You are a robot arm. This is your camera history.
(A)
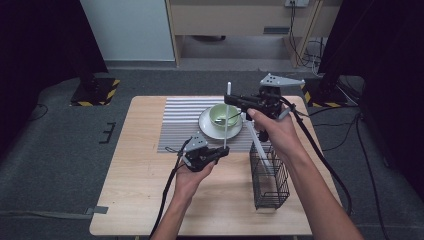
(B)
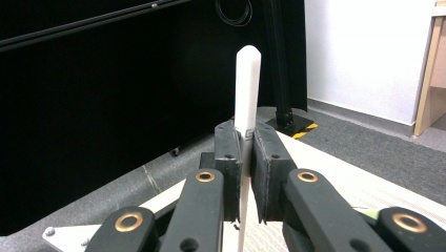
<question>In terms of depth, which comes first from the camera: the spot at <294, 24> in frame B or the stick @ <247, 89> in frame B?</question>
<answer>stick @ <247, 89> in frame B</answer>
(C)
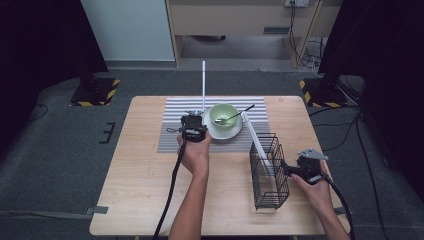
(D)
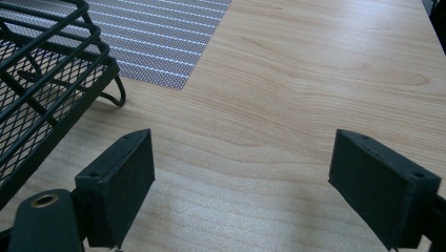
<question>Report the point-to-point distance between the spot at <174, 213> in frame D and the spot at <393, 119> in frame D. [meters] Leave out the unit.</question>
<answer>0.14</answer>
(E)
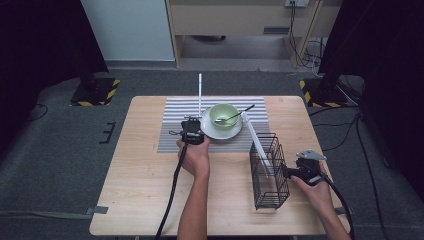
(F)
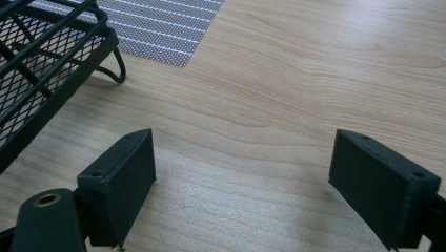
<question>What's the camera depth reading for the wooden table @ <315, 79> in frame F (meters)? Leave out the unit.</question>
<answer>0.14</answer>
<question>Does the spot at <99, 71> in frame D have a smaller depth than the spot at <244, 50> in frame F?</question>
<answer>yes</answer>
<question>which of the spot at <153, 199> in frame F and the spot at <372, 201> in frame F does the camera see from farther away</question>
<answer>spot at <153, 199> in frame F</answer>
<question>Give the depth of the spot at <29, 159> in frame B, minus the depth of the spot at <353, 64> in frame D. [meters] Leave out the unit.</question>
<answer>0.98</answer>
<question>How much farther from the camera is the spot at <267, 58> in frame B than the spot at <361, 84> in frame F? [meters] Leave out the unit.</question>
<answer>1.52</answer>
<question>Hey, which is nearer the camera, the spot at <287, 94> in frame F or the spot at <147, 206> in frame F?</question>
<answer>spot at <147, 206> in frame F</answer>
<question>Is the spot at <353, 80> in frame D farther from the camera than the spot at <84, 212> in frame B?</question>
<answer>no</answer>
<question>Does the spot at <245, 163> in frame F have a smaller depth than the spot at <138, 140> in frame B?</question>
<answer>yes</answer>
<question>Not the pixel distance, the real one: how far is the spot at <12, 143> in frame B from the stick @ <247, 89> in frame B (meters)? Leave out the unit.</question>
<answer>1.43</answer>
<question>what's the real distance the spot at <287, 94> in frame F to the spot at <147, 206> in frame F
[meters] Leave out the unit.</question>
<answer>0.10</answer>
